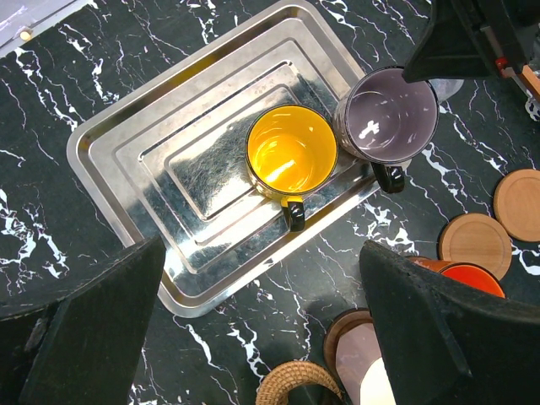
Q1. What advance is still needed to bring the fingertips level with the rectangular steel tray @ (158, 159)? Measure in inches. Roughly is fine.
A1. 8 inches

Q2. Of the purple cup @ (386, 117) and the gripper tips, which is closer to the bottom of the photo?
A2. The gripper tips

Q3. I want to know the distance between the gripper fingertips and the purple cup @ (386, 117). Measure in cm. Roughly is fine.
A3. 28 centimetres

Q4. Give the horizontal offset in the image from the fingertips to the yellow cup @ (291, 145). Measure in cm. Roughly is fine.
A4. Right by 3 centimetres

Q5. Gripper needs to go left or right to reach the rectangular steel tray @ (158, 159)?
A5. Left

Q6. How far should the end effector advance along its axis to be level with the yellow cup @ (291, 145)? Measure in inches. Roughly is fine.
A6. 9 inches

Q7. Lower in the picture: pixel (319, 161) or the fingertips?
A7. The fingertips

